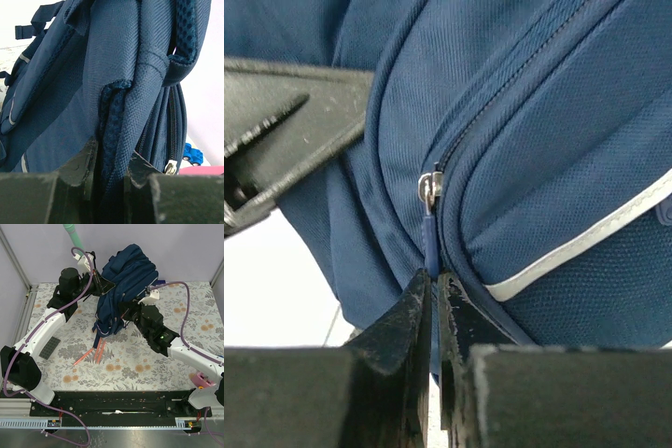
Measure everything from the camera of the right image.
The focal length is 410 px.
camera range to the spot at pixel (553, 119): 0.108 metres.
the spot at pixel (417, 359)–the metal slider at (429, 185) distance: 0.066 metres.
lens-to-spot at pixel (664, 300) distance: 0.149 metres.
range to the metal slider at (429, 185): 0.125 metres.
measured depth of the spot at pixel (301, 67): 0.148 metres.
